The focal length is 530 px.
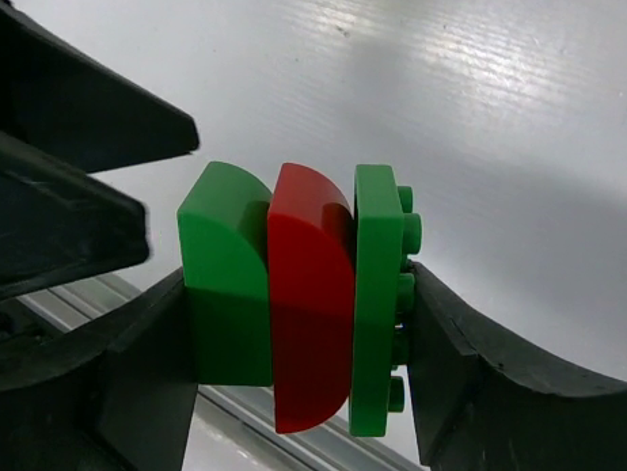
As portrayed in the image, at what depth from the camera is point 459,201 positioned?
11.83 inches

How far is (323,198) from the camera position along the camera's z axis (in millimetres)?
126

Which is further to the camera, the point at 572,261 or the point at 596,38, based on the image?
the point at 572,261

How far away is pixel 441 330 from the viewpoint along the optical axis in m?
0.096

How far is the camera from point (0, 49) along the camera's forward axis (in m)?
0.177

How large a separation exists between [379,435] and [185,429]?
48 millimetres

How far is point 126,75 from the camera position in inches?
15.60

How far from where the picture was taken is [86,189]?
0.108 m

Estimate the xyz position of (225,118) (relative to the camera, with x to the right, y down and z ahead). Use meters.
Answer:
(-0.060, -0.080, 0.363)

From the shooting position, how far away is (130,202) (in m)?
0.112

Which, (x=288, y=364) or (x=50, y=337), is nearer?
(x=288, y=364)

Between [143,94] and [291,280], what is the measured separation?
0.350ft

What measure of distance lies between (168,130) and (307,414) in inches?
4.42

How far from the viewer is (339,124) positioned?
1.064ft

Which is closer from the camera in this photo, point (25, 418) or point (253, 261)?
point (25, 418)

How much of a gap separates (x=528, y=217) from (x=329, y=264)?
204 mm

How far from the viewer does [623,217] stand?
26.3cm

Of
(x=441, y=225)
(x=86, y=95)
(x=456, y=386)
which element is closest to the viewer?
(x=456, y=386)

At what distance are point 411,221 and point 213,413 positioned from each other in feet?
1.182

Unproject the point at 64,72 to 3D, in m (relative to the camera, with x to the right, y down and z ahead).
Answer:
(-0.086, -0.056, 0.181)

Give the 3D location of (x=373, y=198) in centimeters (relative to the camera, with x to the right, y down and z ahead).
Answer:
(1.3, -0.8, 11.8)

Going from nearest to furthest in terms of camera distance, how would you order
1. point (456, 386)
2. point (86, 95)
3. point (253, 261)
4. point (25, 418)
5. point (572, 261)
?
point (25, 418), point (456, 386), point (253, 261), point (86, 95), point (572, 261)
